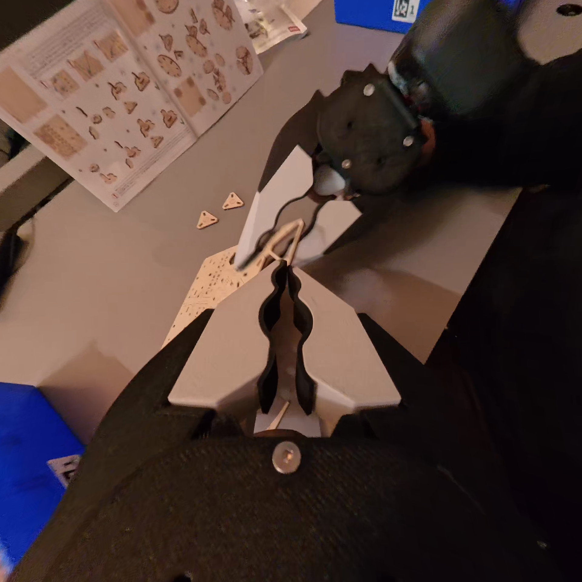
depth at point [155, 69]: 34 centimetres
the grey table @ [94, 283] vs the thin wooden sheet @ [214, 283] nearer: The thin wooden sheet
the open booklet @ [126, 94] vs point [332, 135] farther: The open booklet @ [126, 94]
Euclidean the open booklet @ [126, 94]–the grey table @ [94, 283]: 26 centimetres
